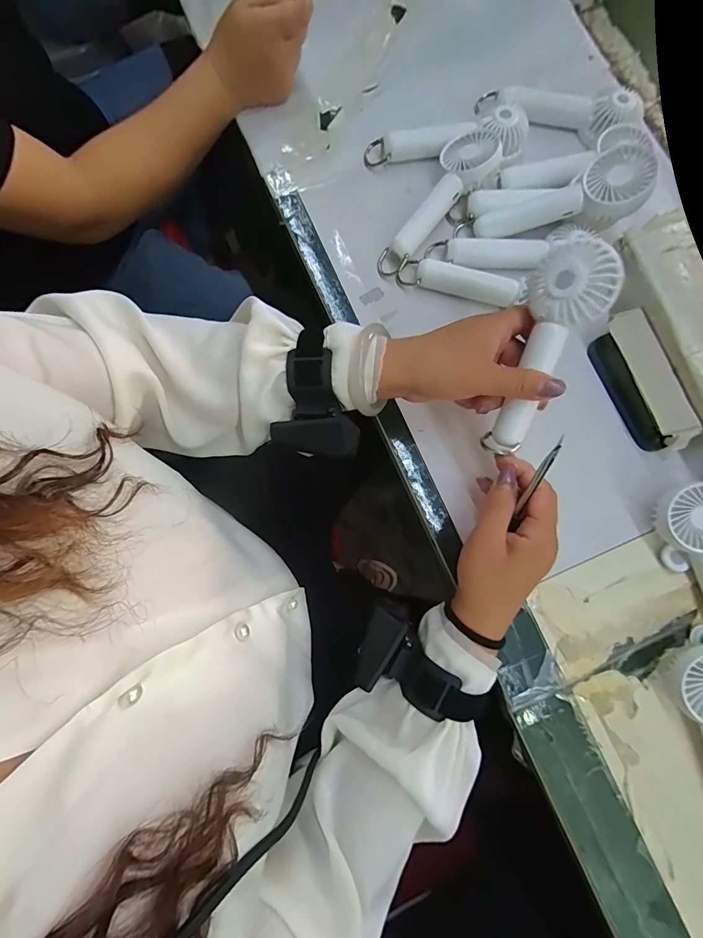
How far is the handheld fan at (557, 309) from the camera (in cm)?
28.6
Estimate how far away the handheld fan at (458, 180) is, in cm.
38.0
